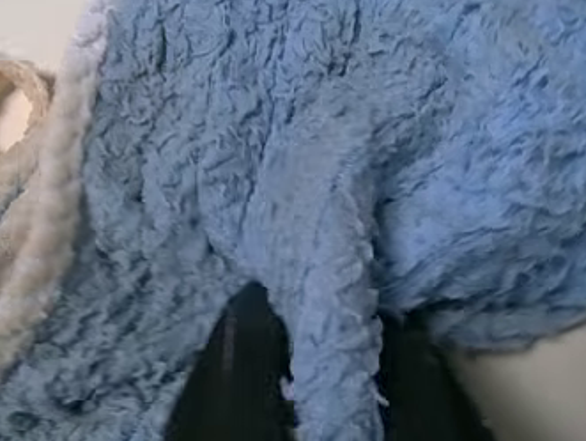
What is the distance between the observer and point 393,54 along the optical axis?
0.389 feet

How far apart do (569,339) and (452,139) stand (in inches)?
1.65

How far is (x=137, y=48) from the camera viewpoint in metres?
0.12

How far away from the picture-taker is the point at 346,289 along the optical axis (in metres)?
0.10

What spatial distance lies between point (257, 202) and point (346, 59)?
28mm

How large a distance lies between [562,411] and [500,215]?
0.04 m

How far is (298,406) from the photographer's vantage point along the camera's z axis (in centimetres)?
9.4

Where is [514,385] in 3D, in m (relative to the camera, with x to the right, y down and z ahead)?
(0.039, 0.029, 0.124)

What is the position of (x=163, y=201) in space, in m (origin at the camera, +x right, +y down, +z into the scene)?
(-0.022, -0.003, 0.120)

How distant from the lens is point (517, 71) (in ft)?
0.37

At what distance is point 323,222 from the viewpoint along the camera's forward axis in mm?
103

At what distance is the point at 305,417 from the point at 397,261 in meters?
0.03

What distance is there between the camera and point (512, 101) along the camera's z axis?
11.3cm

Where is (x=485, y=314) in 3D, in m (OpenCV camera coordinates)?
(0.035, 0.017, 0.127)

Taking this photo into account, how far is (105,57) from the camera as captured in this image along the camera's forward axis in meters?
0.12

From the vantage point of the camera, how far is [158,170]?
119 mm

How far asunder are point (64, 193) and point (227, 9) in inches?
1.59
